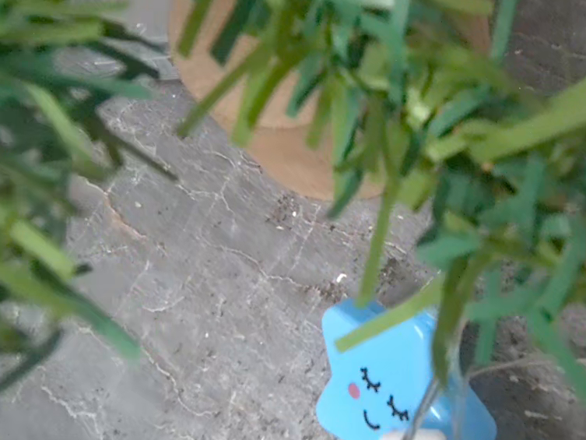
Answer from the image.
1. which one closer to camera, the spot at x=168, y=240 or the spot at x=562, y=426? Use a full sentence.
In this photo, of the spot at x=168, y=240 and the spot at x=562, y=426, the one closer to the camera is the spot at x=562, y=426.
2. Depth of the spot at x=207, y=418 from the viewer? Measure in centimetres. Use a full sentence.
Measured from the camera, the spot at x=207, y=418 is 19.4 centimeters away.
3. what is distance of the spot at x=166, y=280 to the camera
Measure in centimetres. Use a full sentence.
The z-distance from the camera to the spot at x=166, y=280 is 22.5 centimeters.
